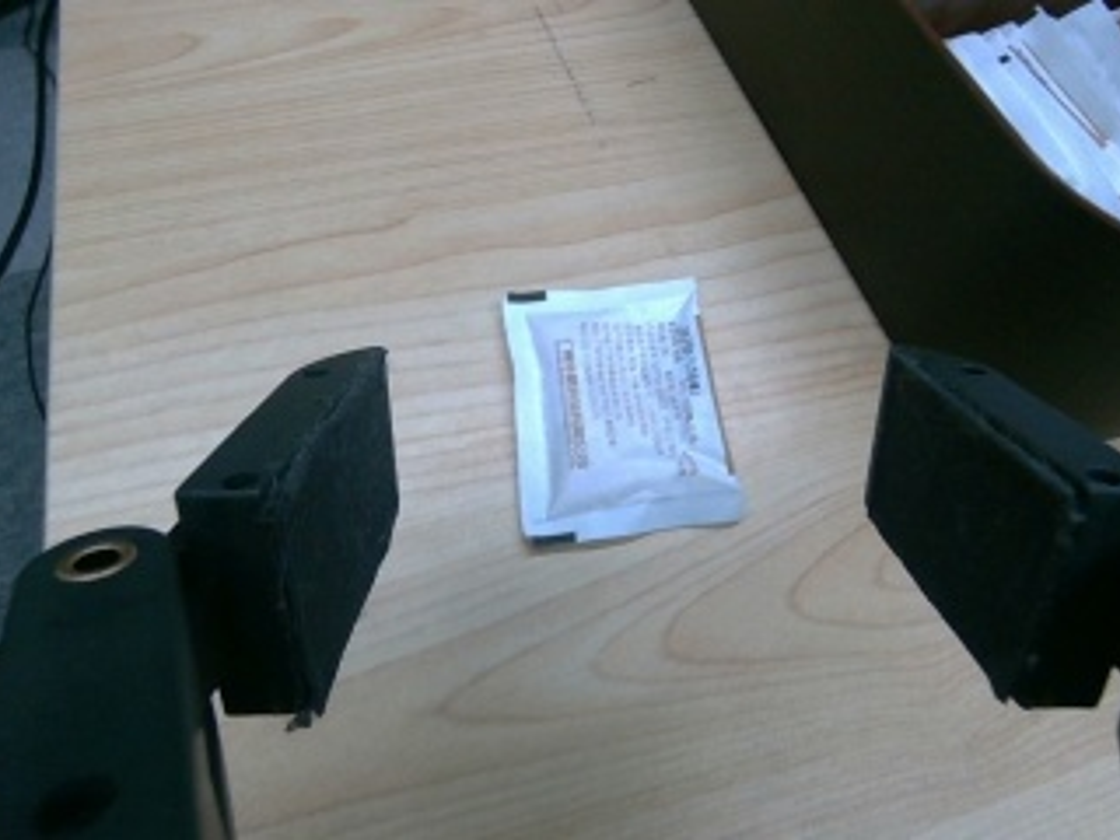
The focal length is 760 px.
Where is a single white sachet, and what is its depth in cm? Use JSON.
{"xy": [621, 407], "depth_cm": 18.2}
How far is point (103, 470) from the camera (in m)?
0.165
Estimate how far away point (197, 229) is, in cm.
20.2
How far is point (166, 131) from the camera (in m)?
0.219
